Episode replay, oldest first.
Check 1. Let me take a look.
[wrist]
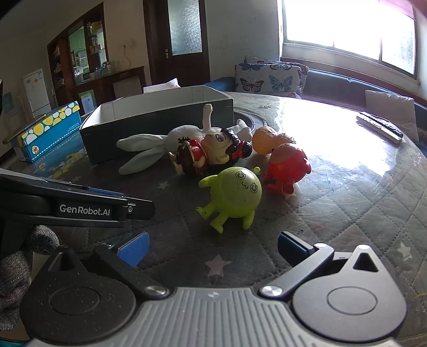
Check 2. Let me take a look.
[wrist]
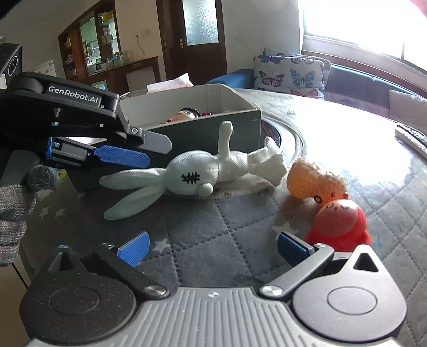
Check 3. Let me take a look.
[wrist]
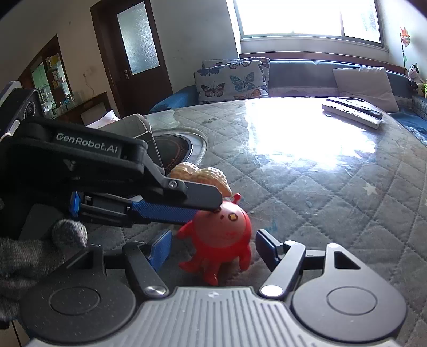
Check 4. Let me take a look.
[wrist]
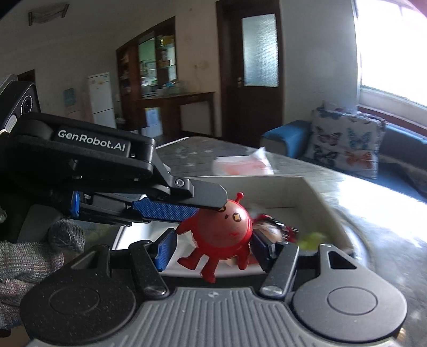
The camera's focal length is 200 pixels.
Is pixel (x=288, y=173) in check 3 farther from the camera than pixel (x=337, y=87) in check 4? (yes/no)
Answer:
No
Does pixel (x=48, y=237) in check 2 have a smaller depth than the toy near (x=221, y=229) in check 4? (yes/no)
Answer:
No
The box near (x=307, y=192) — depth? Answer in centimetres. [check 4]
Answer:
33.0 centimetres
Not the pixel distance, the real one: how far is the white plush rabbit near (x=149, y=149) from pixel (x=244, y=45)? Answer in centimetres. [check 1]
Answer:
202.8 centimetres
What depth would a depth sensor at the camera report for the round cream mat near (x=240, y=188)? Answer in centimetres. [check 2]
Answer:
23.2 centimetres
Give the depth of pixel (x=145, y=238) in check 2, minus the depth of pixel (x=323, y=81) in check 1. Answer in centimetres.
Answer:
-135.5 centimetres
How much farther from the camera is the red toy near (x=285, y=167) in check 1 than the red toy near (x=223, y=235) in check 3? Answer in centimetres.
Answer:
7.6 centimetres
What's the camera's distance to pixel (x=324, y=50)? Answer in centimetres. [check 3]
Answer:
171.3 centimetres
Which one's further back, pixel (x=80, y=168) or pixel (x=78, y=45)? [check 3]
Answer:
Pixel (x=78, y=45)
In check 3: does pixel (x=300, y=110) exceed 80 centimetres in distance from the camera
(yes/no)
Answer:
No
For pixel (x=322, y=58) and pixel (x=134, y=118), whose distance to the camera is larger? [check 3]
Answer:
Pixel (x=322, y=58)
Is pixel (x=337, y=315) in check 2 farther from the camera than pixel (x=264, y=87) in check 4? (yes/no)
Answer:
No
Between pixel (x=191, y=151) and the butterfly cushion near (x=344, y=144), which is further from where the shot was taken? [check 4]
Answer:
The butterfly cushion near (x=344, y=144)
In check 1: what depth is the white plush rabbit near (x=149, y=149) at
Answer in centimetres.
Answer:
27.4 centimetres
